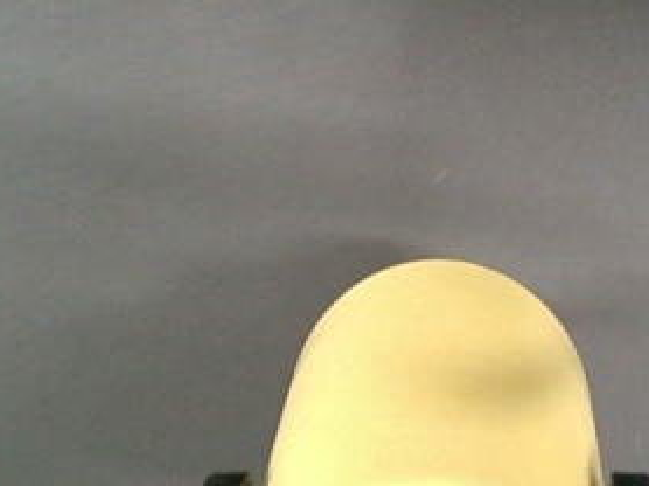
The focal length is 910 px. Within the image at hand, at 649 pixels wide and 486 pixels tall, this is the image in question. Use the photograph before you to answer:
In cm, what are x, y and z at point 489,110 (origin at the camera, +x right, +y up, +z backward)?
(5.0, 4.0, -27.2)

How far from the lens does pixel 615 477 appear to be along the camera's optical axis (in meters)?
0.148

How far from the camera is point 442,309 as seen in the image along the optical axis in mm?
183

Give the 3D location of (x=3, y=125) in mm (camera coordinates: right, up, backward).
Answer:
(-99, 37, -300)

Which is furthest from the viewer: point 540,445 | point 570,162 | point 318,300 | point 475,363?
point 318,300

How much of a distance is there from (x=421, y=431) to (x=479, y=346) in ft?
0.110

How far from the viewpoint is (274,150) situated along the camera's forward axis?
0.940ft

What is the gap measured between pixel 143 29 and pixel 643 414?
199mm

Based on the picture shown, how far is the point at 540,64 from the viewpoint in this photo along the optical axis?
26.6 centimetres

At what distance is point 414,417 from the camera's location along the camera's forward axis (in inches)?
5.70

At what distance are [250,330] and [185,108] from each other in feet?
0.241

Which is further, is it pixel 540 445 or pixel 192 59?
pixel 192 59

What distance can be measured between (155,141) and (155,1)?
43 millimetres

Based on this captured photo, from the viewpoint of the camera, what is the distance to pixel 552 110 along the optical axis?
268mm

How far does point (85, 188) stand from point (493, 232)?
13.0cm

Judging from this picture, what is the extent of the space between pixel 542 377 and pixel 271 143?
143 millimetres

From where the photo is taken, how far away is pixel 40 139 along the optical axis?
0.299m

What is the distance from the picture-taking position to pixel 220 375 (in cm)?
30.6

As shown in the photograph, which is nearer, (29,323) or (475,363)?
(475,363)

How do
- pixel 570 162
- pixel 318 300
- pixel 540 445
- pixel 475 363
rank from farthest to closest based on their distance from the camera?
1. pixel 318 300
2. pixel 570 162
3. pixel 475 363
4. pixel 540 445

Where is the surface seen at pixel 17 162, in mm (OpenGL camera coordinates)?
(-95, 26, -302)

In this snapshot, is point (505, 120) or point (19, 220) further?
point (19, 220)

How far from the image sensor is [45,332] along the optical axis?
0.313 meters
